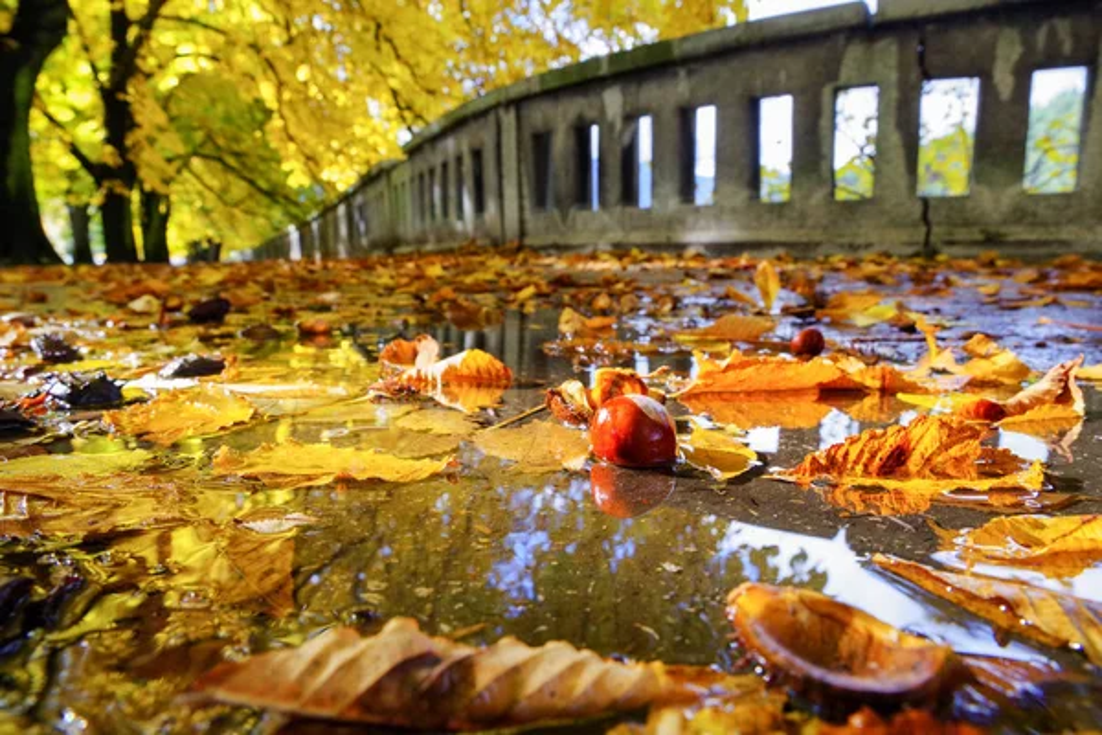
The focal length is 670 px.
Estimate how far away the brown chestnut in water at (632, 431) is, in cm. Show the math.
Opposite edges: (588, 437), (676, 437)
Real size: about 4.0 cm
Apparent size = 676 - 588 = 88 px
Depth = focal length * real size / apparent size = 670 * 4.0 / 88 = 30.5 cm
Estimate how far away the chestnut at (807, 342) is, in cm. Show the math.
Opposite edges: (790, 342), (825, 342)
Real size: about 3.0 cm
Apparent size = 825 - 790 = 35 px
Depth = focal length * real size / apparent size = 670 * 3.0 / 35 = 57.4 cm
